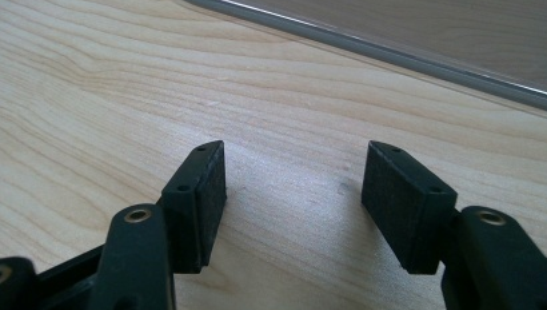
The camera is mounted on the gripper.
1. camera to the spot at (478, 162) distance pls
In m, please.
0.115 metres
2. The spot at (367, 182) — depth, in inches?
3.9 inches
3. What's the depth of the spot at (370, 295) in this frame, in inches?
3.6 inches
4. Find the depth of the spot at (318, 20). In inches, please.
6.1 inches
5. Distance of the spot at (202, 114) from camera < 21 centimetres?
Yes
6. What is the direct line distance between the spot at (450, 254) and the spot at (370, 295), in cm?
3.6 centimetres
